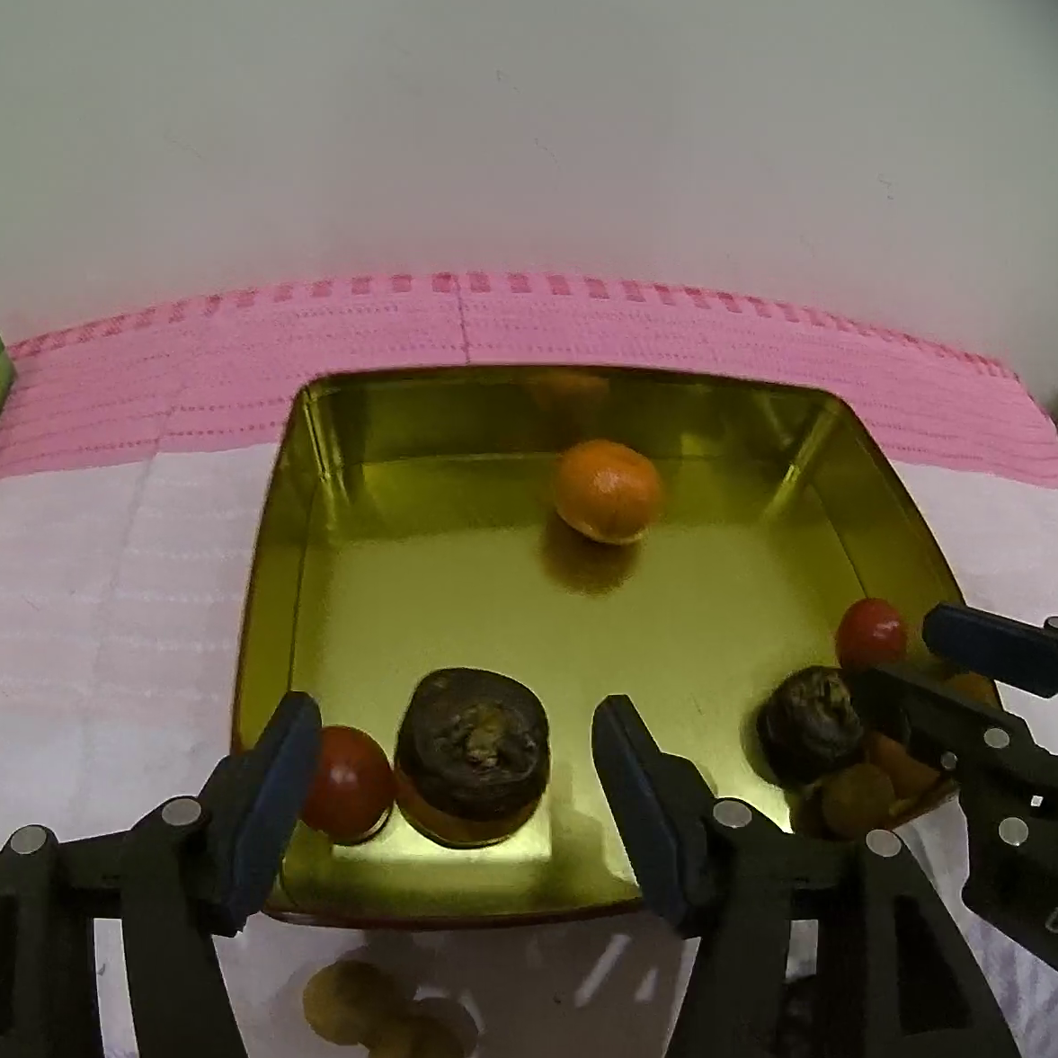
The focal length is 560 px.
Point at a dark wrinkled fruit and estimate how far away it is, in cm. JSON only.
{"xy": [475, 746], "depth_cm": 10.8}
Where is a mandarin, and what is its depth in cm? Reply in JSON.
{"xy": [607, 492], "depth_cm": 18.5}
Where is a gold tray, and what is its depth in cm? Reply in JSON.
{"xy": [308, 454], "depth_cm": 19.9}
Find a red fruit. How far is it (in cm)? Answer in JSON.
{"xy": [349, 779], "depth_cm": 13.2}
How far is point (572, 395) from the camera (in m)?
0.207
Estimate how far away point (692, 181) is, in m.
0.273
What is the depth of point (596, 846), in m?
0.145
